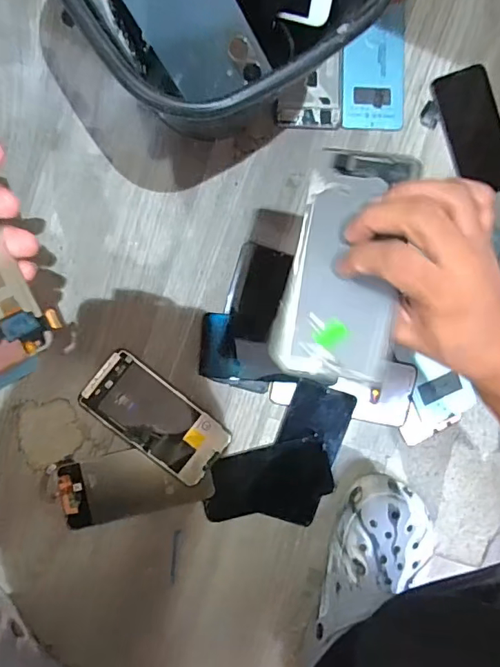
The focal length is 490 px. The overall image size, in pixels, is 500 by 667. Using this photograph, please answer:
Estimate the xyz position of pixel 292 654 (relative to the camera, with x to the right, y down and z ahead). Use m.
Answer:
(0.048, 0.367, 0.552)

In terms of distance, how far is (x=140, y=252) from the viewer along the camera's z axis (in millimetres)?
522

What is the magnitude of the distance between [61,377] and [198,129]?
295mm

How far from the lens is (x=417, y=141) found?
0.556 meters

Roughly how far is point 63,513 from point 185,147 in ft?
1.331

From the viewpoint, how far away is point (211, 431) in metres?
0.527

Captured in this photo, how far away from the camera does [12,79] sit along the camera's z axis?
1.642ft

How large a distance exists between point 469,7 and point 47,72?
464 mm

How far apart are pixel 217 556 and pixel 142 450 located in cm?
14.8

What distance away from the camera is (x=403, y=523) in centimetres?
51.7

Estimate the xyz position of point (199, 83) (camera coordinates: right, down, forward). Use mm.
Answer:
(-42, -209, 417)

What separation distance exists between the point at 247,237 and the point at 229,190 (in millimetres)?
54

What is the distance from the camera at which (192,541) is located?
53.3cm

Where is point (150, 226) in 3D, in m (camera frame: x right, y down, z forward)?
(-0.105, -0.112, 0.522)

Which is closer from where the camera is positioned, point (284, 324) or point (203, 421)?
point (284, 324)

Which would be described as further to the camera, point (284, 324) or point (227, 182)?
point (227, 182)

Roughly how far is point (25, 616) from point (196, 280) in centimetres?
39.4

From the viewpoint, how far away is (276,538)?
21.77 inches

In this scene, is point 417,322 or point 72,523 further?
point 72,523

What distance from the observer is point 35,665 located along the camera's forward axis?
47.5 cm

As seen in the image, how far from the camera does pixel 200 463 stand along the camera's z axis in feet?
1.722
